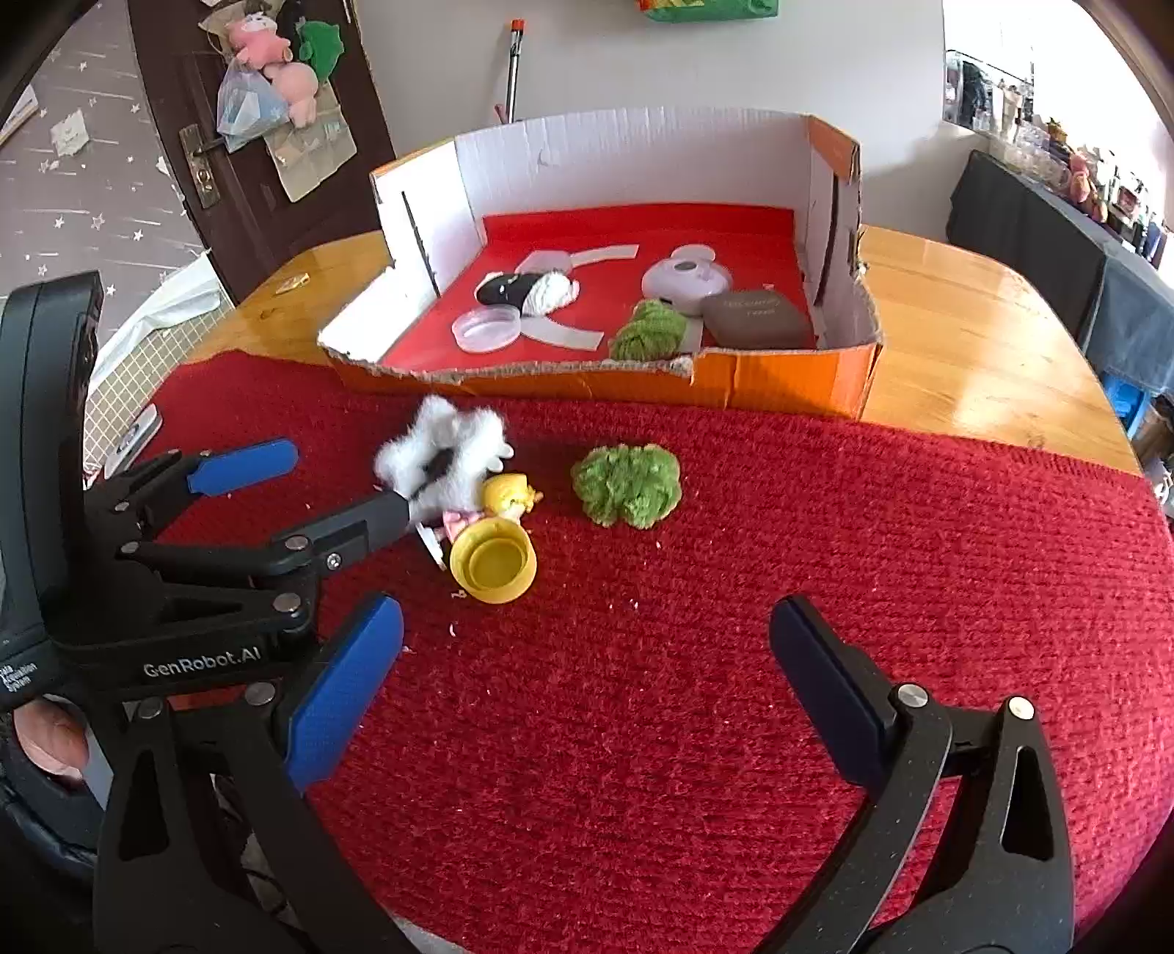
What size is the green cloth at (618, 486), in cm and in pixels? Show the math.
Actual span ≈ 3.7 cm
Edges: (574, 488), (680, 485)
Span in pixels = √((680 - 574)² + (488 - 485)²) = 106 px
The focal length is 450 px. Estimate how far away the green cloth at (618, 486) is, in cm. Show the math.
Depth = focal length · actual span / span in pixels = 450 · 3.7 / 106 = 15.7 cm
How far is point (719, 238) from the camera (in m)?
0.299
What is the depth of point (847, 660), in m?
0.074
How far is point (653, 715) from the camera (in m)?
0.123
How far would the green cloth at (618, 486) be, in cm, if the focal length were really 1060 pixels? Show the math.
Depth = focal length · actual span / span in pixels = 1060 · 3.7 / 106 = 37.0 cm
